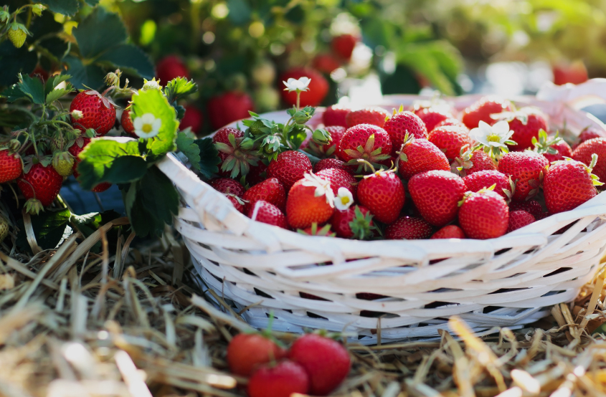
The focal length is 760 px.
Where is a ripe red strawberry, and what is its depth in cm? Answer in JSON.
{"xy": [321, 362], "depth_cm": 44.2}
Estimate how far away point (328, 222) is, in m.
0.518
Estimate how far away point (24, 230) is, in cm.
56.1
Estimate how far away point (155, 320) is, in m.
0.492
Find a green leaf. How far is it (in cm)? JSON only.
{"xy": [160, 112], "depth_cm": 50.0}
